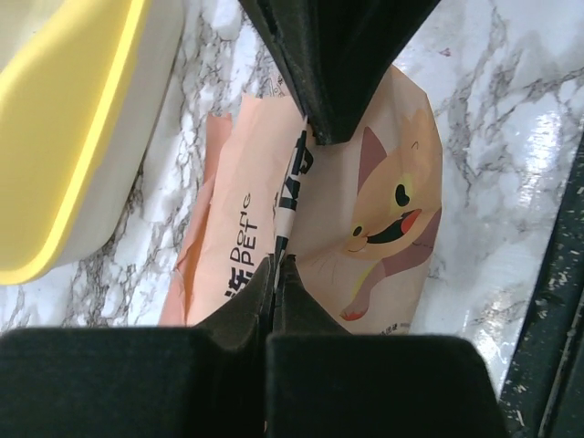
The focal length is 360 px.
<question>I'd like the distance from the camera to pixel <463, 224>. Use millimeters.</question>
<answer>Approximately 279 mm</answer>
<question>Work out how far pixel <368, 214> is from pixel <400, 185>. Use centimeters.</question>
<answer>Approximately 2.1 cm</answer>
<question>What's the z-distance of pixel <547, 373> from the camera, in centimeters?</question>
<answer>Approximately 26.4 cm</answer>
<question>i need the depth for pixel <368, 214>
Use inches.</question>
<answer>Approximately 5.9 in</answer>
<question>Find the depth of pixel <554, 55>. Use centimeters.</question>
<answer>Approximately 26.6 cm</answer>
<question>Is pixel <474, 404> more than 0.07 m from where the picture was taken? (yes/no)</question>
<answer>No</answer>
